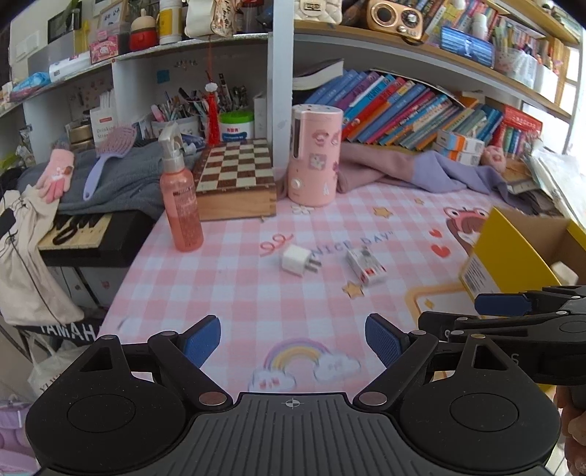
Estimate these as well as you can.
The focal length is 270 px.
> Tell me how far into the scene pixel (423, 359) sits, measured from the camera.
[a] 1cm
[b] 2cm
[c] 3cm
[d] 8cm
d
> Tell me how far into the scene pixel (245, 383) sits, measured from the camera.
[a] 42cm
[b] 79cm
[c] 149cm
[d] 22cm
d
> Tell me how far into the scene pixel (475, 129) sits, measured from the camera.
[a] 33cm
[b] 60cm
b
